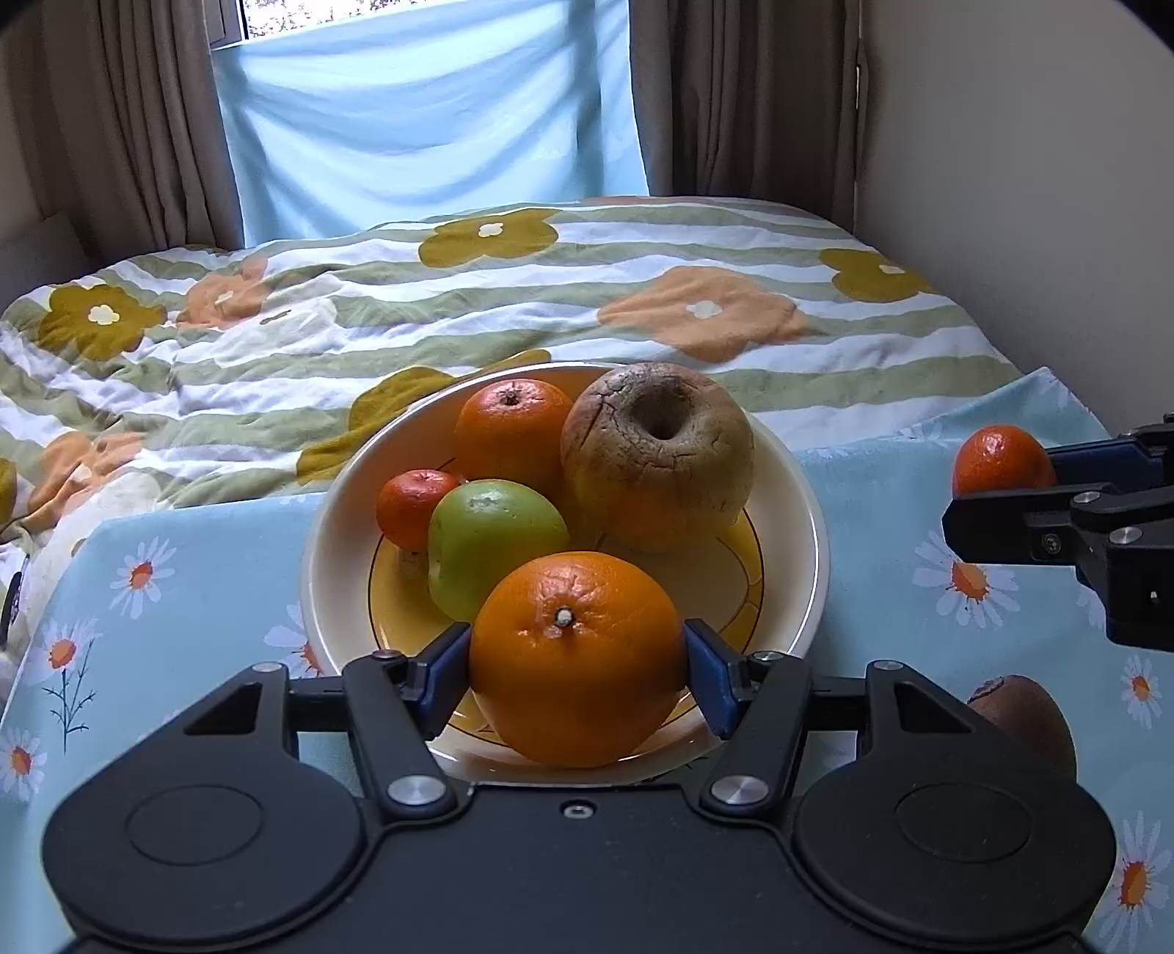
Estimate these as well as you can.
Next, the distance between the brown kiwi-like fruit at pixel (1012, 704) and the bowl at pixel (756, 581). The Euclidean distance from the brown kiwi-like fruit at pixel (1012, 704) to the bowl at pixel (756, 581) measures 11.3 centimeters.
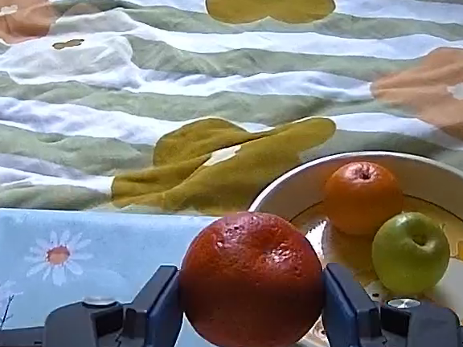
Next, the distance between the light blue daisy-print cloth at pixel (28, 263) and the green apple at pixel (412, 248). The Euclidean distance from the light blue daisy-print cloth at pixel (28, 263) to the green apple at pixel (412, 248) measures 27.8 centimeters.
